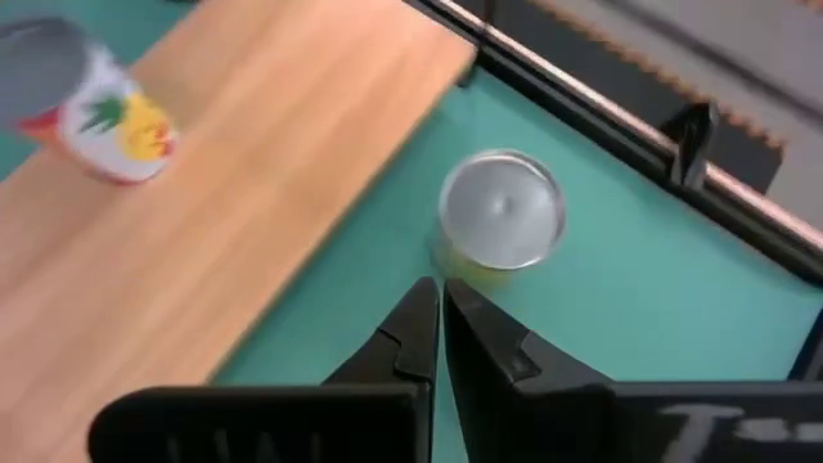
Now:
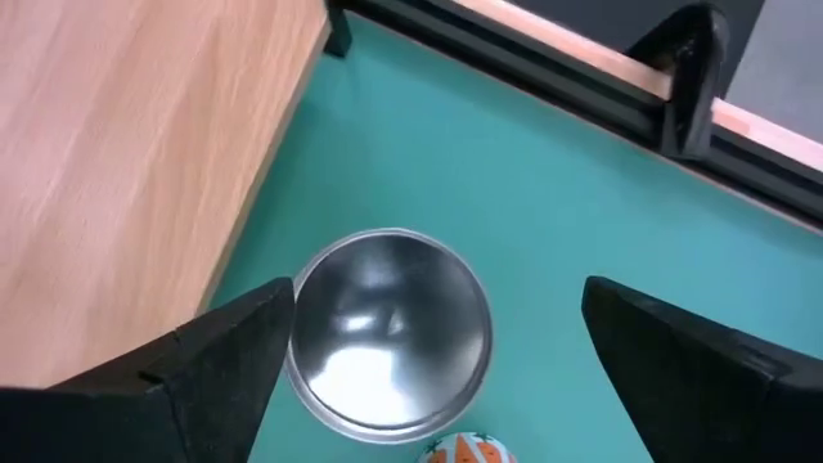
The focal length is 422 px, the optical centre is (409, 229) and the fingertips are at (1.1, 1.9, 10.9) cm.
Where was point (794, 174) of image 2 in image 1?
[753, 214]
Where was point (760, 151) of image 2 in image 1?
[734, 197]
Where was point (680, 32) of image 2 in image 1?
[688, 115]
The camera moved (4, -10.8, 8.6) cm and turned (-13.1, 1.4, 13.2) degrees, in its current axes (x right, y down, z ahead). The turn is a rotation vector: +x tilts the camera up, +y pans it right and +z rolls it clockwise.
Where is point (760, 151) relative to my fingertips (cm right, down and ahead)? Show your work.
Same point in image 1: (734, 197)
Lens distortion: small
Corrected for the turn = (734, 197) rotated by (13.1, -1.4, -13.2) degrees = (711, 21)
Disparity in y = 21 − 151 = -130 px
Pixels from centre = 21 − 229 = -208 px
Depth = (focal length × move down − pixels from centre × move ahead) ÷ disparity = (422 × (-10.8) − (-208) × 8.6) ÷ (-130) = (-4557.6 − (-1788.8)) ÷ (-130) = -2768.8 ÷ (-130) = 21.3 cm
Right of the camera ≈ 18.0 cm
Down from the camera ≈ -4.0 cm
Offset = (right, down, depth) − fingertips = (18.0, -4.0, 21.3) − (1.1, 1.9, 10.9) = (16.9, -5.9, 10.4) cm
Between the fingers? no
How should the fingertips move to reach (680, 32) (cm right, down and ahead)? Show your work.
Same point in image 1: (688, 115)
Lens distortion: small
Corrected for the turn = (688, 115) rotated by (13.1, -1.4, -13.2) degrees = (656, -63)
Disparity in y = -63 − 32 = -95 px
Pixels from centre = -63 − 229 = -292 px
Depth = (focal length × move down − pixels from centre × move ahead) ÷ disparity = (422 × (-10.8) − (-292) × 8.6) ÷ (-95) = (-4557.6 − (-2511.2)) ÷ (-95) = -2046.4 ÷ (-95) = 21.5 cm
Right of the camera ≈ 14.0 cm
Down from the camera ≈ -10.2 cm
Offset = (right, down, depth) − fingertips = (14.0, -10.2, 21.5) − (1.1, 1.9, 10.9) = (12.9, -12.1, 10.6) cm
Between the fingers? no
